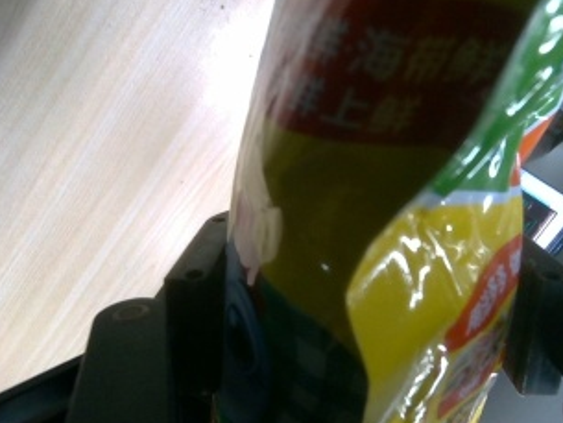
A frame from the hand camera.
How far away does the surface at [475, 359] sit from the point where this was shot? The surface at [475, 359] appears at a camera distance of 7.4cm.
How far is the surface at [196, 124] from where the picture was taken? In camera coordinates, the surface at [196, 124] has a depth of 25.1cm.
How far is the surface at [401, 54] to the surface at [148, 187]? The segment joining the surface at [401, 54] and the surface at [148, 187] has a length of 22.6cm.
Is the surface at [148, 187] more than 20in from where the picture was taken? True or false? false
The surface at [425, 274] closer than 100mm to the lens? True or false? true
